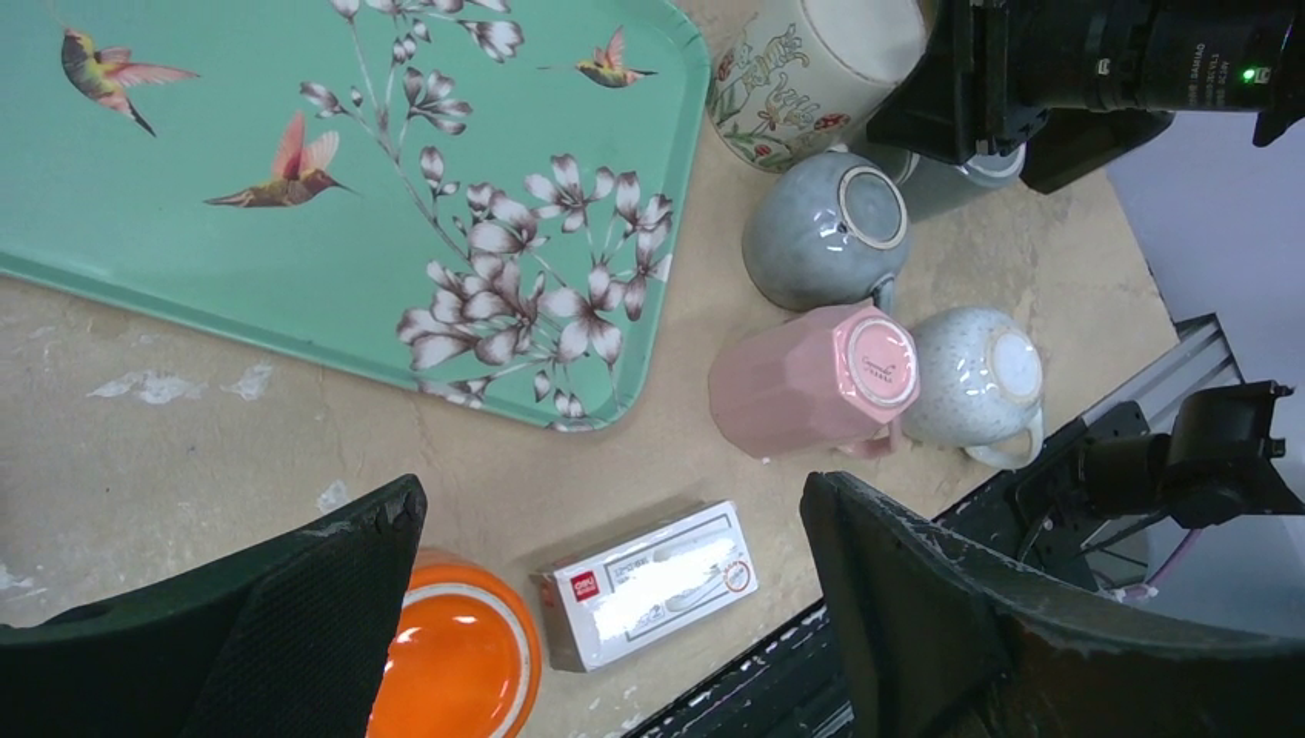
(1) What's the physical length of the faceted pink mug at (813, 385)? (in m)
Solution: 0.126 meters.
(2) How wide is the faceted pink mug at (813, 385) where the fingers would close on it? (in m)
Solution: 0.075 meters.
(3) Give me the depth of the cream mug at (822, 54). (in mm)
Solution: 377 millimeters.
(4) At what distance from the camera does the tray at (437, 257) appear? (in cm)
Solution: 36.1 centimeters.
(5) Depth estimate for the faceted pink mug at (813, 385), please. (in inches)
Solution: 13.5 inches.
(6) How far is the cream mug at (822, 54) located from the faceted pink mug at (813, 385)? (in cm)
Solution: 19.3 centimeters.
